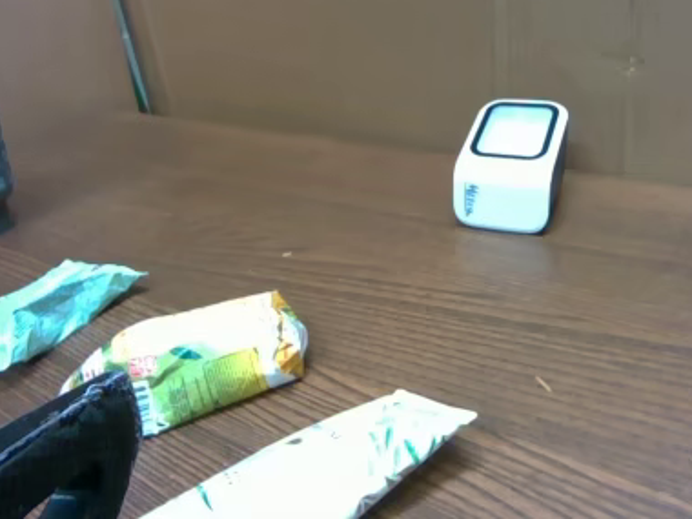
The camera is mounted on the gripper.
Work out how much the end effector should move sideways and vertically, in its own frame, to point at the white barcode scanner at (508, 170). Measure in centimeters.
7.4 centimeters to the right, 13.0 centimeters down
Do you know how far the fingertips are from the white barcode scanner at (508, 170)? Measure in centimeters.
approximately 43.6 centimeters
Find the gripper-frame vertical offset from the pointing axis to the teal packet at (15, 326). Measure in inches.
7.3 inches down
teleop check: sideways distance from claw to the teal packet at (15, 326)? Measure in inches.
11.2 inches to the left
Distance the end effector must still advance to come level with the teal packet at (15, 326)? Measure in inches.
approximately 10.1 inches
